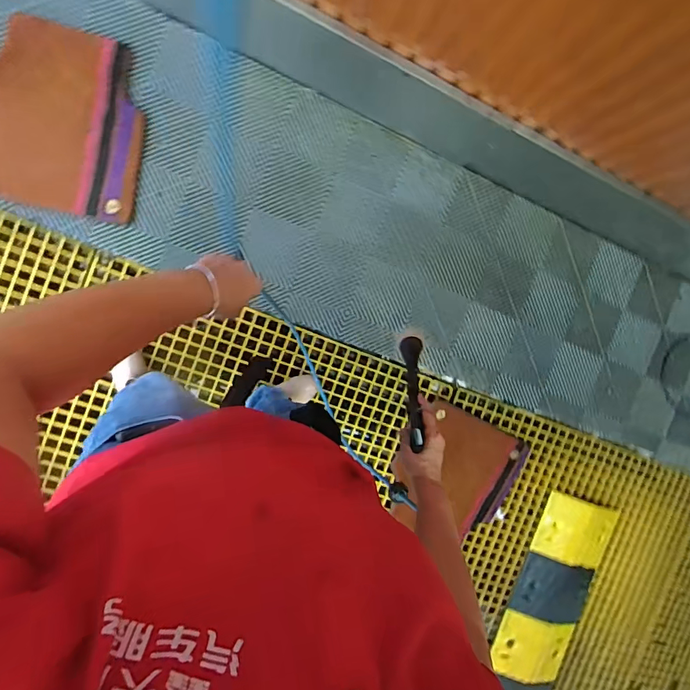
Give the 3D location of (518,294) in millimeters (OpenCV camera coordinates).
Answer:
(640, -185, 1561)

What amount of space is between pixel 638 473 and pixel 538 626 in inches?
30.01

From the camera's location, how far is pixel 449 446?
1.640m

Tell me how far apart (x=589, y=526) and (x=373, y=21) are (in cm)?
194.5

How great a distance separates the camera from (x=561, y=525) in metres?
1.712

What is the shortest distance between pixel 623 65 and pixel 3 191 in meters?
1.563

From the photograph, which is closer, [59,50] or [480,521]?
[59,50]

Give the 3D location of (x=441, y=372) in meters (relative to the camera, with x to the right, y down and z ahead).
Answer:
(0.349, 0.100, 1.525)

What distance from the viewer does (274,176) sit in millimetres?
1311

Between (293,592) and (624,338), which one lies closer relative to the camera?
(293,592)

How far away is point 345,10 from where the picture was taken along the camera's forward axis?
1.002 meters

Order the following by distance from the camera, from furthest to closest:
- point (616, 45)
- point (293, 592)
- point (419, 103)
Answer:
point (419, 103), point (616, 45), point (293, 592)

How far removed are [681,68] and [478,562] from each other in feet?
5.258

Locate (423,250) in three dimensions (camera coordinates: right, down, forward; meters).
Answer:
(0.271, -0.324, 1.454)

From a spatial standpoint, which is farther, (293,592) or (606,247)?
(606,247)

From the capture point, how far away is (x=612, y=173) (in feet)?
4.023

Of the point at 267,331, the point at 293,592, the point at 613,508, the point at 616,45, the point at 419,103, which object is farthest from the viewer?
the point at 613,508

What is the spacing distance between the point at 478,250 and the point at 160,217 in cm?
105.4

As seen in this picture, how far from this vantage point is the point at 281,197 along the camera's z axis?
1.322m

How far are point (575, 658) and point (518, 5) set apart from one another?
2362 millimetres

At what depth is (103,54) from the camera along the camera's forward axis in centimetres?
114.1

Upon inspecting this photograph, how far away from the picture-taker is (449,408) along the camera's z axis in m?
1.561

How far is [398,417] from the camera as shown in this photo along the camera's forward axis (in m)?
0.577
